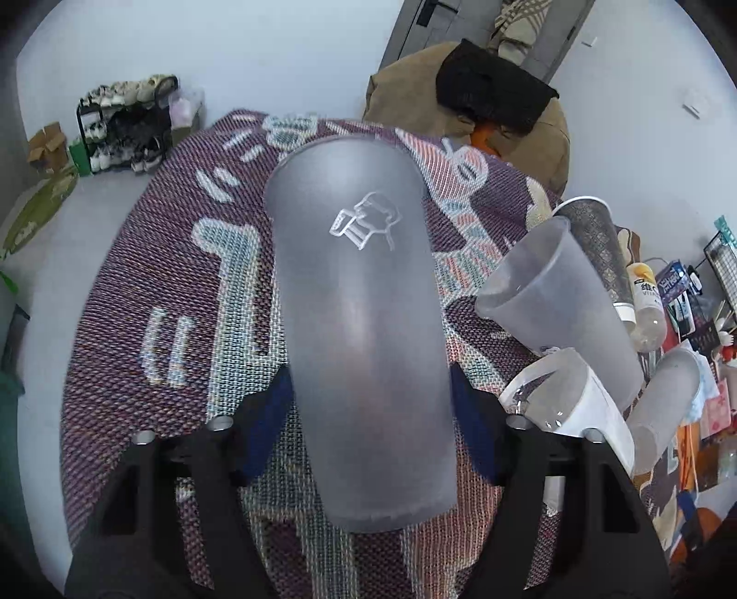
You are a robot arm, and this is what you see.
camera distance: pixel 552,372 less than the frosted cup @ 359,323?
no
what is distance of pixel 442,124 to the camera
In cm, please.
66.7 cm
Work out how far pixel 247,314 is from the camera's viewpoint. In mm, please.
143 mm
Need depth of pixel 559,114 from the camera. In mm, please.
508 mm
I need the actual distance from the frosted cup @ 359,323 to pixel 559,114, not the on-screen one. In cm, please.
81.8 cm
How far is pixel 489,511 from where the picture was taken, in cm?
11.8 cm
